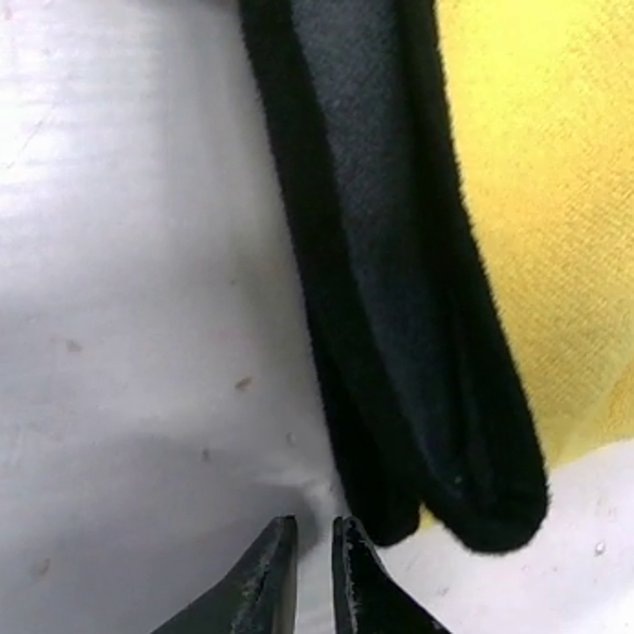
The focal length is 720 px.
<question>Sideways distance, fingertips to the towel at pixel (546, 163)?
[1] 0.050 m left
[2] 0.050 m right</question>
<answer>2</answer>
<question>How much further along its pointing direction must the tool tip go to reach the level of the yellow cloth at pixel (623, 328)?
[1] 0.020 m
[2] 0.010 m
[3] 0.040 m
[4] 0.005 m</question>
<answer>3</answer>
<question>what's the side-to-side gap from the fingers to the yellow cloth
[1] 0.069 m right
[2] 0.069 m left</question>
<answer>1</answer>
